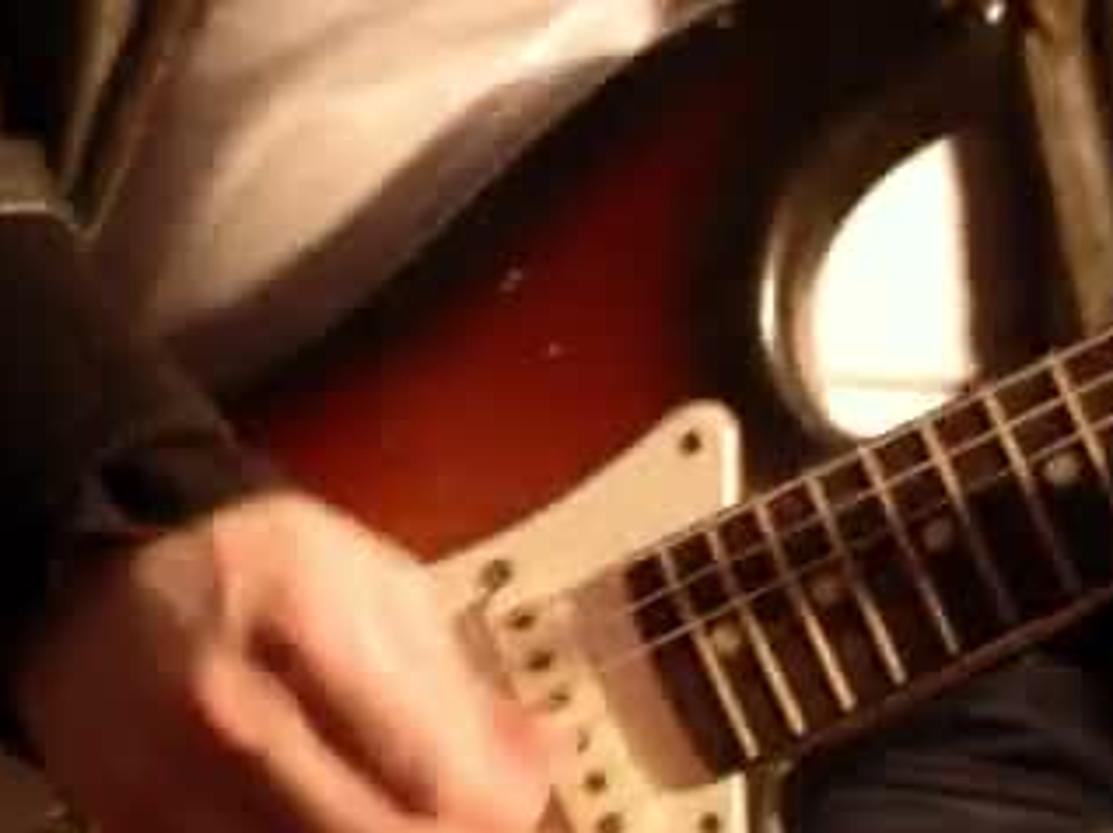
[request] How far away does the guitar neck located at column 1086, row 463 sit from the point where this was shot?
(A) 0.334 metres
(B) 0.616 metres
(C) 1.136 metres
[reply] (C) 1.136 metres
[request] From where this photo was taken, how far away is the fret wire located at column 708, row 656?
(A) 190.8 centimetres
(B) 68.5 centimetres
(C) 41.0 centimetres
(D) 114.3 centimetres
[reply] (D) 114.3 centimetres
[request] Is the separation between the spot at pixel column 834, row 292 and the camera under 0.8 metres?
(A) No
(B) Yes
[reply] (A) No
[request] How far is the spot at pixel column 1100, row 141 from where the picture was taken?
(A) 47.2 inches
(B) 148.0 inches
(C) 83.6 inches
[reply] (A) 47.2 inches
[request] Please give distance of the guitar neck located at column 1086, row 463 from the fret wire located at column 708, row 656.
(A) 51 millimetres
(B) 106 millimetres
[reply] (B) 106 millimetres
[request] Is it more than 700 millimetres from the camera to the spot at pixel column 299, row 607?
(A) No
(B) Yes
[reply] (B) Yes
